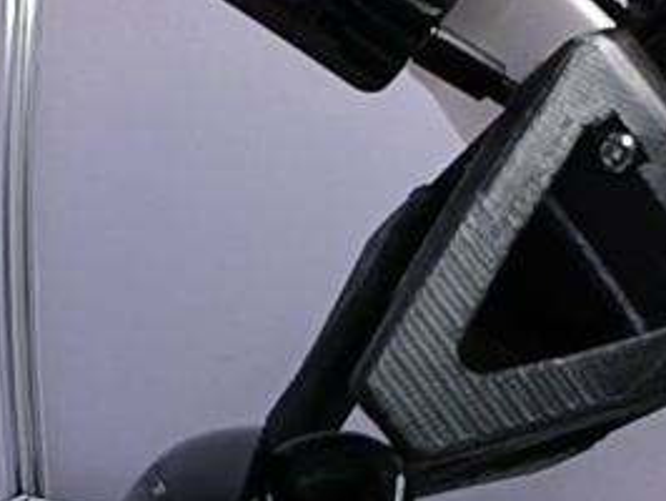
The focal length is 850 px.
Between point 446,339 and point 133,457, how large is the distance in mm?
763

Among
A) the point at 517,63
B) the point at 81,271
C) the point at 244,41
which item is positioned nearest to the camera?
the point at 517,63

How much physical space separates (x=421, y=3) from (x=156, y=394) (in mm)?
695

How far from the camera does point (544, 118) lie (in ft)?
0.439

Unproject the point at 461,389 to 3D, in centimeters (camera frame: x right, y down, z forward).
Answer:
(1.7, 1.9, 11.3)

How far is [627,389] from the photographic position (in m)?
0.120

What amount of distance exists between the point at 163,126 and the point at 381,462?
2.352 ft

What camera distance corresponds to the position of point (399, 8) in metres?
0.168

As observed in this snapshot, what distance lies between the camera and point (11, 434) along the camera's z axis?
84.2 cm

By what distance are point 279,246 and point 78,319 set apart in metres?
0.232

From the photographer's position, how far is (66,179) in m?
0.828

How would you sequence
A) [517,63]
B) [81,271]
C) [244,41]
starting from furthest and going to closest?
[81,271] → [244,41] → [517,63]

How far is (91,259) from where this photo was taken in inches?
32.39

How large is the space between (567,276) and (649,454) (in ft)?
1.947

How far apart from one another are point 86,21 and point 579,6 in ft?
2.373

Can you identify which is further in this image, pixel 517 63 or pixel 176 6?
pixel 176 6

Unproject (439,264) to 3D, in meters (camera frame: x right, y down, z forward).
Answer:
(0.015, 0.002, 0.120)

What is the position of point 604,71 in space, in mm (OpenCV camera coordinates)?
(45, -31, 138)

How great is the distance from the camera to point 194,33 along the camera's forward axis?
77.1cm

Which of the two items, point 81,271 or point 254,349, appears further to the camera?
point 81,271

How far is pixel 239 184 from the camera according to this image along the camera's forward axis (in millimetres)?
764

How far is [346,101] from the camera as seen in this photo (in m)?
0.726
